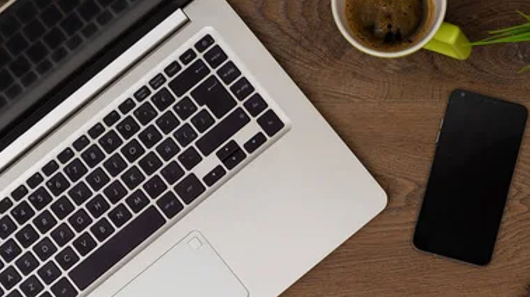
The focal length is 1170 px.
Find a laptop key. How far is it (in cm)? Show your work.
Pixel: (117, 248)
Endpoints: (75, 283), (160, 213)
Span in pixels = √((160 - 75)² + (283 - 213)²) = 110 px
Actual span ≈ 9.5 cm
Distance from the camera = focal length × actual span / span in pixels = 1170 × 9.5 / 110 = 101.0 cm
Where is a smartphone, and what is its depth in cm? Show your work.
Pixel: (470, 177)
Endpoints: (450, 257), (491, 97)
Span in pixels = √((491 - 450)² + (257 - 97)²) = 165 px
Actual span ≈ 14.4 cm
Distance from the camera = focal length × actual span / span in pixels = 1170 × 14.4 / 165 = 102.1 cm
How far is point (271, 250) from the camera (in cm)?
101.1
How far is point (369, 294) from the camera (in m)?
1.02
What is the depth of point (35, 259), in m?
1.00
